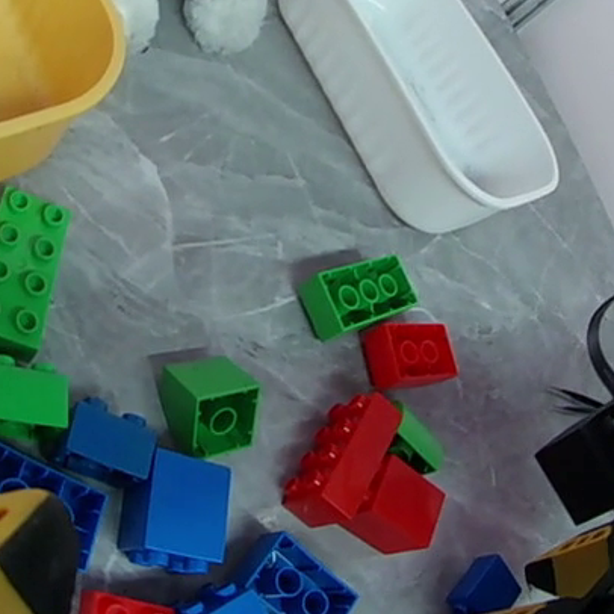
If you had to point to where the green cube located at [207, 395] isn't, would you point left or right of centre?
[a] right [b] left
[a] right
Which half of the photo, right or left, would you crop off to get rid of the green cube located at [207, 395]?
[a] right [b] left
[b] left
